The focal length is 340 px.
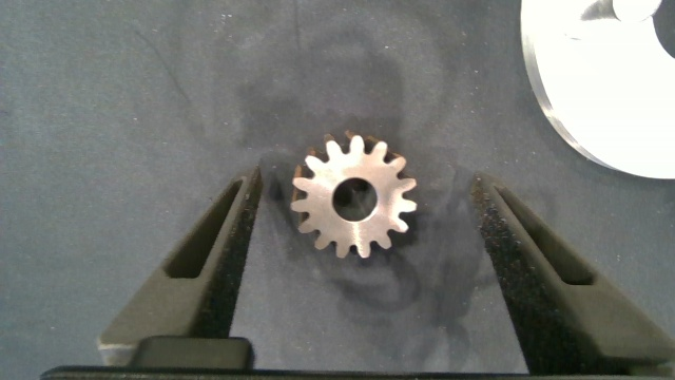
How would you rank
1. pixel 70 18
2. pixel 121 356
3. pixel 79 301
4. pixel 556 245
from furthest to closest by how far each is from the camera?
pixel 79 301 → pixel 70 18 → pixel 556 245 → pixel 121 356

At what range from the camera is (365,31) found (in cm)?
12.5

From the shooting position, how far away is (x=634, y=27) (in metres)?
0.12

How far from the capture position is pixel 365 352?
154mm

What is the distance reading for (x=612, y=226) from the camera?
15.2 cm

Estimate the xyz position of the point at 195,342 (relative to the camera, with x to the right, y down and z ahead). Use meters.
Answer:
(-0.026, 0.028, 0.062)

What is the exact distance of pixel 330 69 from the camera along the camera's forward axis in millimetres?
127

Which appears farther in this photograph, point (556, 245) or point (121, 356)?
point (556, 245)

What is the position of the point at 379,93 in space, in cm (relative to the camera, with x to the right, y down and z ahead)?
(1.6, -3.7, 13.0)

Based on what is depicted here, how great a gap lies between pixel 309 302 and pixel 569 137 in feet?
0.41

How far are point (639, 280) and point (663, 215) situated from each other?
32mm

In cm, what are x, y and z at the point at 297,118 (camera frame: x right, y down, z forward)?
(-1.5, -2.7, 13.0)

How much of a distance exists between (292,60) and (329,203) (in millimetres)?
55

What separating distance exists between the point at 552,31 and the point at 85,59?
166 millimetres

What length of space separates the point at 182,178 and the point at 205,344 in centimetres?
8.4

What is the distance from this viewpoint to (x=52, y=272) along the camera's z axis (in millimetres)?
135

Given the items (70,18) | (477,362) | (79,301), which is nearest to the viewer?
(70,18)

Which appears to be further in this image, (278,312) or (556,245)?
(278,312)

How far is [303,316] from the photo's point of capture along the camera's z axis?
146mm

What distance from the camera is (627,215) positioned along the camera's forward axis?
0.496 ft

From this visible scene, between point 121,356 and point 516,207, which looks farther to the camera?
point 516,207

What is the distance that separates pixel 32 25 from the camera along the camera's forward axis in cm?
11.6

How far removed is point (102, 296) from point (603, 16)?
8.42 inches
